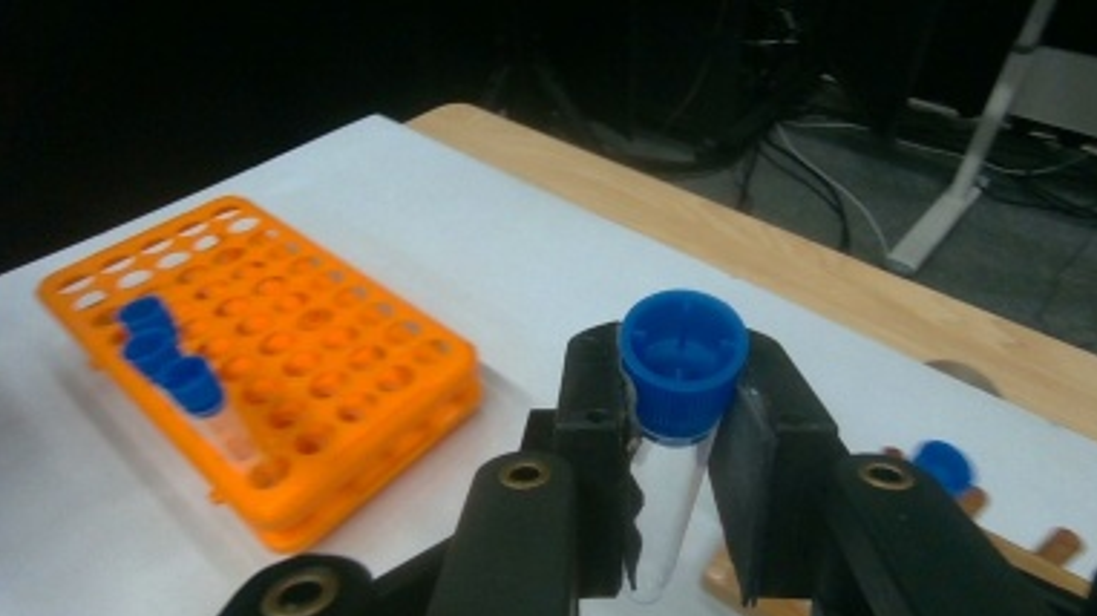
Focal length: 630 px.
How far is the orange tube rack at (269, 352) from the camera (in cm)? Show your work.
Real size ≈ 12.4 cm
Edge pixels: (164, 430), (349, 265)
Size in the image = √((349 − 164)² + (430 − 265)²) = 248 px
Depth = focal length × real size / size in the image = 630 × 12.4 / 248 = 31.5 cm
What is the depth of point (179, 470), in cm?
32.0
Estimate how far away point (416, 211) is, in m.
0.484
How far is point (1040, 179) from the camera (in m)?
1.652
